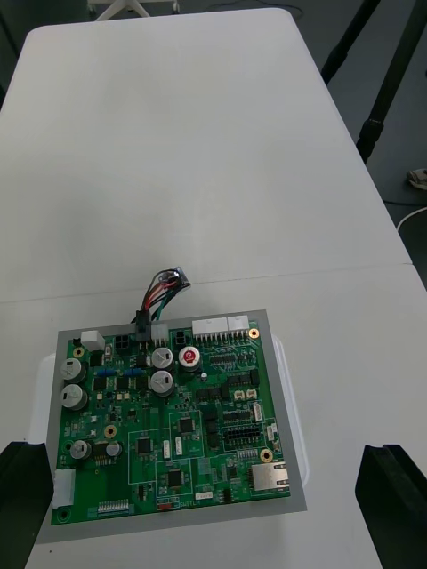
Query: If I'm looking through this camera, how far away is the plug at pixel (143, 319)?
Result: ~31.2 centimeters.
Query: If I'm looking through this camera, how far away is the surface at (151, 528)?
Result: ~24.5 centimeters.
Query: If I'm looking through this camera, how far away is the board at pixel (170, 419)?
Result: ~28.2 centimeters.
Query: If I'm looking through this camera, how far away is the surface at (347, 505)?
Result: ~36.9 centimeters.
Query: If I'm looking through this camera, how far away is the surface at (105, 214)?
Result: ~59.8 centimeters.
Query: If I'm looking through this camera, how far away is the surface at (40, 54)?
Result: ~89.3 centimeters.
